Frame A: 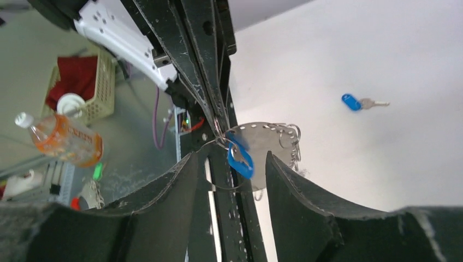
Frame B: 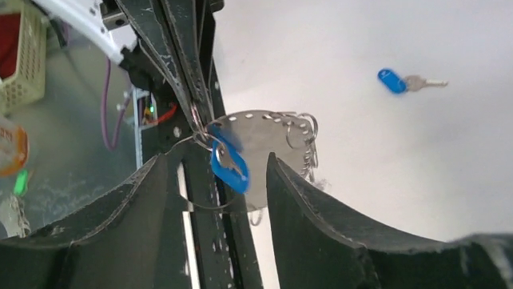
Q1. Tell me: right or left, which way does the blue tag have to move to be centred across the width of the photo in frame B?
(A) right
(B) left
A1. B

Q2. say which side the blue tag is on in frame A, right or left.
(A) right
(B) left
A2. A

